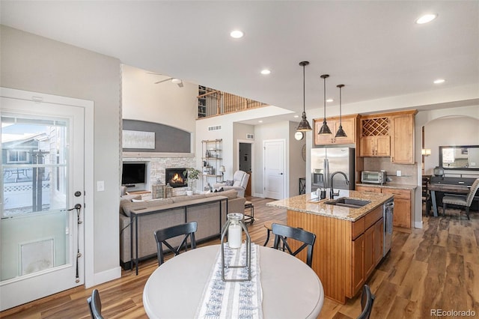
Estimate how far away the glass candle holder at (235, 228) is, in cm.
143.1
